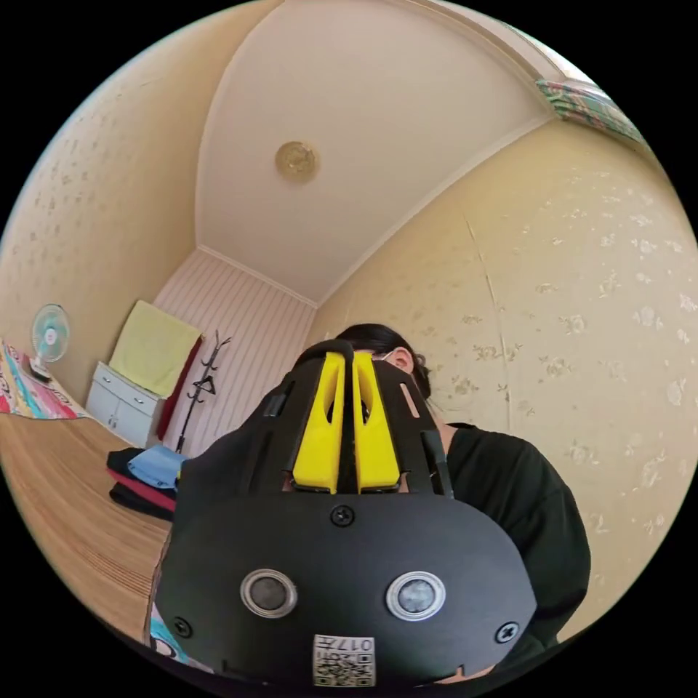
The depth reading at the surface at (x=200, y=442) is 7.6 feet.
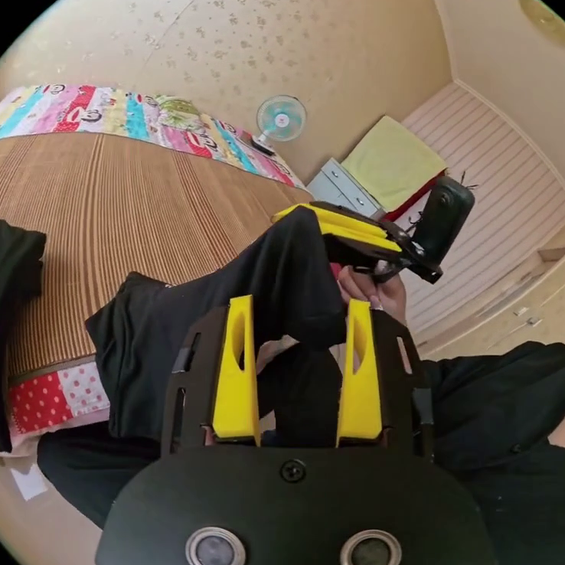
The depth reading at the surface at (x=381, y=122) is 7.7 feet.
